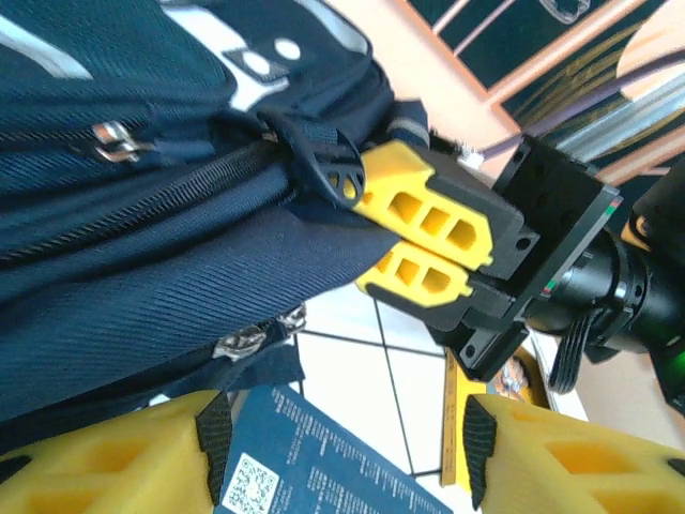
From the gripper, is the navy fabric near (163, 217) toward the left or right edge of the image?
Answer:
left
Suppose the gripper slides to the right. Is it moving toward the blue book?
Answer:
no
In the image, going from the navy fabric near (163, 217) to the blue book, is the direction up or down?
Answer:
down
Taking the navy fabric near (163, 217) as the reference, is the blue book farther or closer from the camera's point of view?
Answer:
farther
